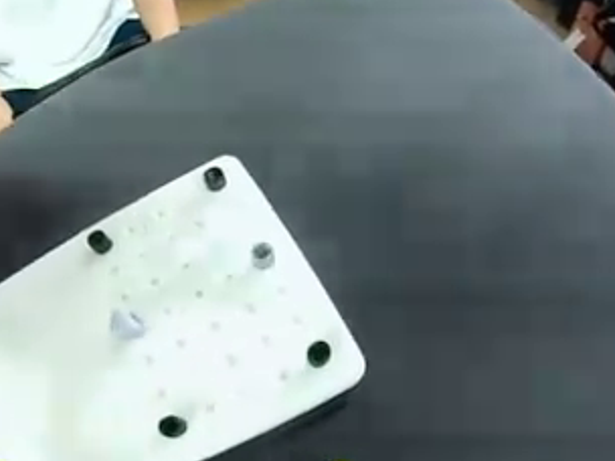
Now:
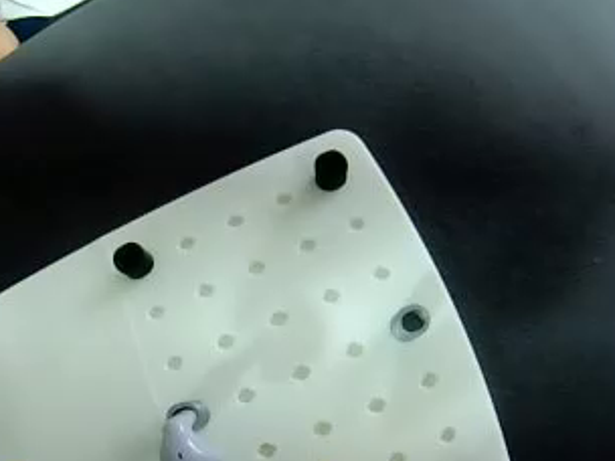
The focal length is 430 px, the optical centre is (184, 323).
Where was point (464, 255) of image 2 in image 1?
[308, 220]
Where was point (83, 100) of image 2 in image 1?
[69, 153]
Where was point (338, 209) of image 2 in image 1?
[222, 202]
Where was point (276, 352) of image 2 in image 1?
[184, 287]
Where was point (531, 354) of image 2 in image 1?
[364, 274]
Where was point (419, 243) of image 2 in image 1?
[274, 215]
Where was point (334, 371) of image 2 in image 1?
[220, 293]
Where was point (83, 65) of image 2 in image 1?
[68, 129]
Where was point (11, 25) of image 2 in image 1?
[4, 95]
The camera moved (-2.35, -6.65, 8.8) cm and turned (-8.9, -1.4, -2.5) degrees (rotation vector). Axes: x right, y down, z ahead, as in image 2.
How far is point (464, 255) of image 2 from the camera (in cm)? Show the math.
Match in image 1: (308, 220)
Lens distortion: too large to triangulate
Depth by eye ≈ 13.3 cm
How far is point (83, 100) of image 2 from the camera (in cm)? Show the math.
Match in image 1: (69, 153)
Lens distortion: too large to triangulate
Depth by eye ≈ 19.9 cm
